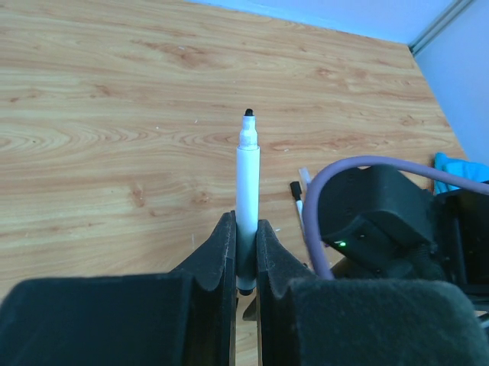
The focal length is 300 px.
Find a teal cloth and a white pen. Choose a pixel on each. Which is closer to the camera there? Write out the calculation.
Teal cloth: pixel (476, 171), depth ≈ 64.0 cm
White pen: pixel (248, 149), depth ≈ 11.0 cm
Depths: 11.0 < 64.0
Closer: white pen
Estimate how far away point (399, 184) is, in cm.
18.6
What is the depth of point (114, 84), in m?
0.463
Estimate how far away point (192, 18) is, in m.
0.588
